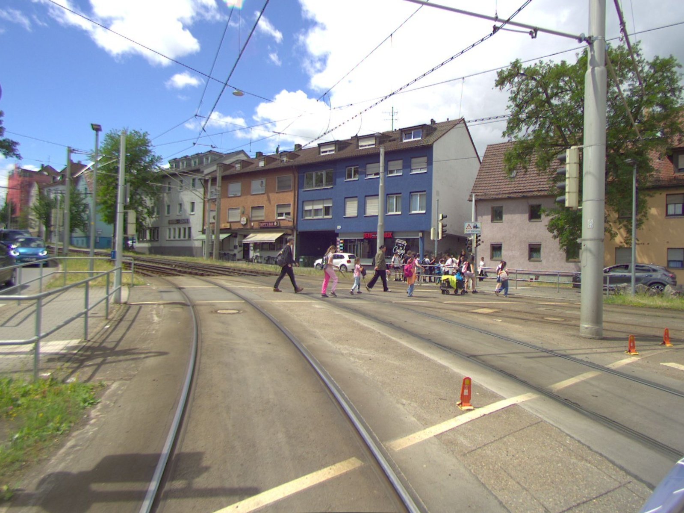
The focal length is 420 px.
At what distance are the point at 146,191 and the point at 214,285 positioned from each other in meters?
43.9

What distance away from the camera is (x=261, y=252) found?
44822 mm

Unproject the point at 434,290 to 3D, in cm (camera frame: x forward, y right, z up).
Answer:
(1651, 360, -126)

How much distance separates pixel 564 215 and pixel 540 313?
15053 millimetres

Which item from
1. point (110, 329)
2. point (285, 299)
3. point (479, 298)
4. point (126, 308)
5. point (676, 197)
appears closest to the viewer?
point (110, 329)

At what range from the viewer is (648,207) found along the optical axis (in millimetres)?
24734

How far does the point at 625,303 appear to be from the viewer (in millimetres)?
13788

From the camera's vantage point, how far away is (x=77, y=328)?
7.32 metres

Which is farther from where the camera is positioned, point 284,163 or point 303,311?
point 284,163

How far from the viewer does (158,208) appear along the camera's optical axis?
56.5 meters

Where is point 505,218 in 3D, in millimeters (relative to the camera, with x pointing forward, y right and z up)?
(29724, 11519, 2565)

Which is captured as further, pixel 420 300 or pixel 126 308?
pixel 420 300

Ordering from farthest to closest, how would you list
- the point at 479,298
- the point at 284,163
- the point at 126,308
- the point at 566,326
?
the point at 284,163, the point at 479,298, the point at 126,308, the point at 566,326

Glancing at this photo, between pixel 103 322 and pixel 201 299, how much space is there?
3.36 metres

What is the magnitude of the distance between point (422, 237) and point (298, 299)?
23511mm

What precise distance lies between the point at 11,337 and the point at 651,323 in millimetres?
12432

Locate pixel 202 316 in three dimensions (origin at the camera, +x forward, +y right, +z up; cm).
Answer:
(856, -279, -116)

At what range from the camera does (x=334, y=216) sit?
3903 centimetres

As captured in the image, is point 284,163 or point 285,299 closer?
point 285,299

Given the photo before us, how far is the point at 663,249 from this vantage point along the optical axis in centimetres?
2428

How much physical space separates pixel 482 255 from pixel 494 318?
2249 cm

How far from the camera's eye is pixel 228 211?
4836cm

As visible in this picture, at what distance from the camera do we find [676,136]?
22.6 meters
